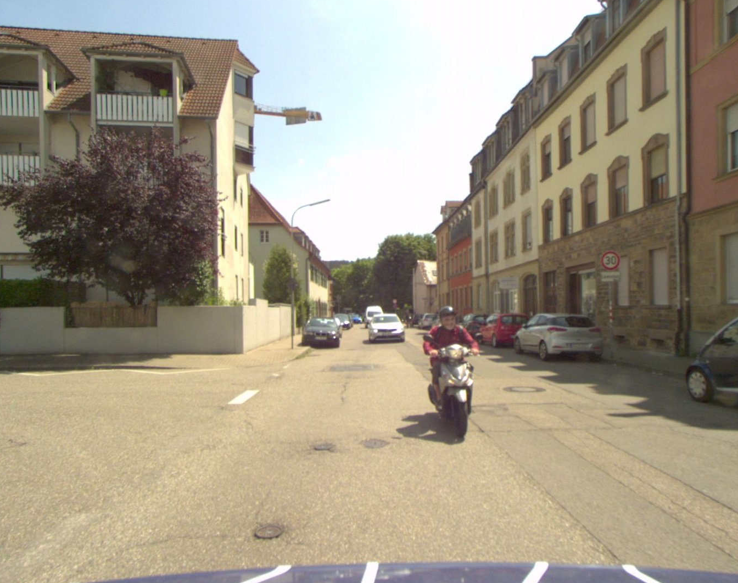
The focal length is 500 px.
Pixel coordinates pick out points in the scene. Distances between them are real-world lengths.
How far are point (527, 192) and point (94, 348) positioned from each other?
2265cm

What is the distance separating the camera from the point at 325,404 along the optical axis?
8.77 meters

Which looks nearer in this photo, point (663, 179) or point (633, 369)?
point (633, 369)

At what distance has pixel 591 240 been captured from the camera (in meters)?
20.7

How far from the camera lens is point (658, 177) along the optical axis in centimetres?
1621

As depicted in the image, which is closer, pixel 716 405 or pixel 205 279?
pixel 716 405

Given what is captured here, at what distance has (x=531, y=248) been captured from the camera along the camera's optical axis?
90.6ft

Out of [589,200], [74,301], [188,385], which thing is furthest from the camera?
[589,200]

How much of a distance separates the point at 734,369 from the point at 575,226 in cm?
1586

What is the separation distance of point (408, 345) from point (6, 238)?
17292 mm

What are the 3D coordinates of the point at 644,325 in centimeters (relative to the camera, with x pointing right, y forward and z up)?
(928, 1667, -118)

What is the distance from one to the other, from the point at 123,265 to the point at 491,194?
2748 cm

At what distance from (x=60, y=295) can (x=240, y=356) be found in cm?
702

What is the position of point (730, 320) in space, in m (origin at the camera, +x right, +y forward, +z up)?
(9.38, 12.85, -0.77)

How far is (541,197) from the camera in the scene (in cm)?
2629

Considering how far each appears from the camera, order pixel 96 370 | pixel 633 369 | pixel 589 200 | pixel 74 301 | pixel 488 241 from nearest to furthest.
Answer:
pixel 633 369 < pixel 96 370 < pixel 74 301 < pixel 589 200 < pixel 488 241

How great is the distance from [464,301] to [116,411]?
40391 millimetres

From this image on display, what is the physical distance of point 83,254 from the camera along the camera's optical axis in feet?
49.4

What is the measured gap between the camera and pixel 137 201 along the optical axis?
61.1 feet

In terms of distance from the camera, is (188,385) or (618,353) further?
(618,353)

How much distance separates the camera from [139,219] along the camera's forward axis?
16.8m

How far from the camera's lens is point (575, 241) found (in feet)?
72.6

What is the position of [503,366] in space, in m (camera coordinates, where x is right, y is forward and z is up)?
(3.93, 14.40, -2.21)
